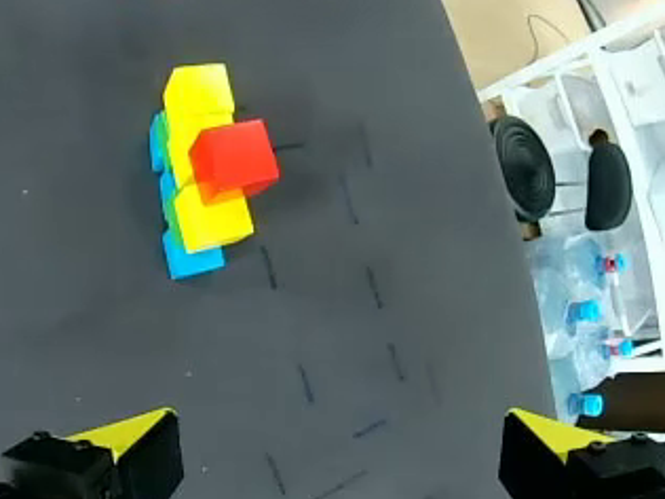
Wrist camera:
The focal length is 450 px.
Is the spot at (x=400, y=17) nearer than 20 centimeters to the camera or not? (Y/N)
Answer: N
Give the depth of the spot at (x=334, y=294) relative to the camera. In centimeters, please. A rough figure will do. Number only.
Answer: 34
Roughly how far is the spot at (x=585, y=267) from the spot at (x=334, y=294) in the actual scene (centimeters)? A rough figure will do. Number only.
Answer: 112
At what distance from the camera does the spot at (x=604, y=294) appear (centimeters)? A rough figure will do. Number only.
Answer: 118
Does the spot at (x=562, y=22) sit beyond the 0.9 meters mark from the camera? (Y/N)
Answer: Y
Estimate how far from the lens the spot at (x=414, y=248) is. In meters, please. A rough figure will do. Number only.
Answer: 0.39
